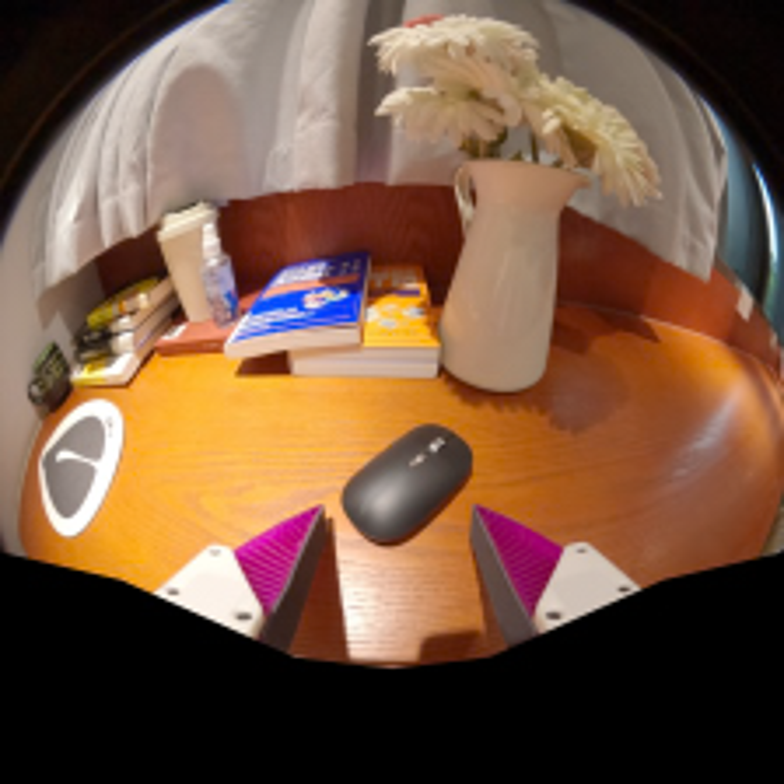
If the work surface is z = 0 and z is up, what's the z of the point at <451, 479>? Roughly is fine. Its height is 0.02 m.
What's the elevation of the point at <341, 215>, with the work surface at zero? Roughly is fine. Its height is 0.12 m.
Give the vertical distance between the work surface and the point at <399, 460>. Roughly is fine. Its height is 0.03 m.
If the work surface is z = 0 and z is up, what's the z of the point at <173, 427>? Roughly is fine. It's 0.00 m up.
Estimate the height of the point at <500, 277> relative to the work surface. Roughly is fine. It's 0.11 m up.
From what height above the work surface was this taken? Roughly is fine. The camera is at 0.21 m.
